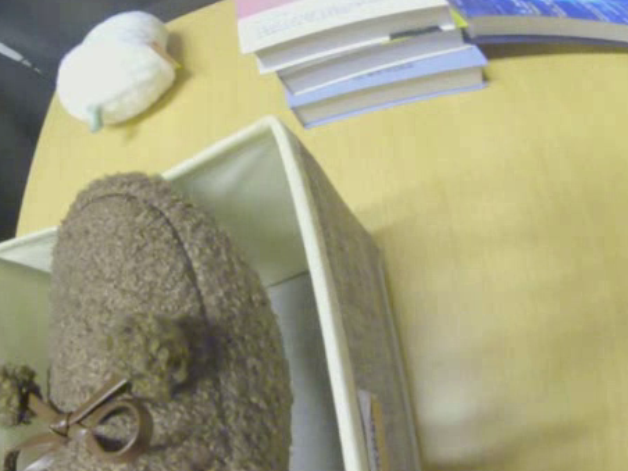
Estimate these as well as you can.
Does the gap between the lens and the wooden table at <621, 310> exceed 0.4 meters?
no
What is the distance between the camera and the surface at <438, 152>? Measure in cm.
34.3 centimeters
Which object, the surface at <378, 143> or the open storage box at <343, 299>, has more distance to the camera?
the surface at <378, 143>
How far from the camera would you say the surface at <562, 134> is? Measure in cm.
31.3 centimeters
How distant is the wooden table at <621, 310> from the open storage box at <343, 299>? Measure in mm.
225 millimeters
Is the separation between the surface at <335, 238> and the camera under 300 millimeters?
yes
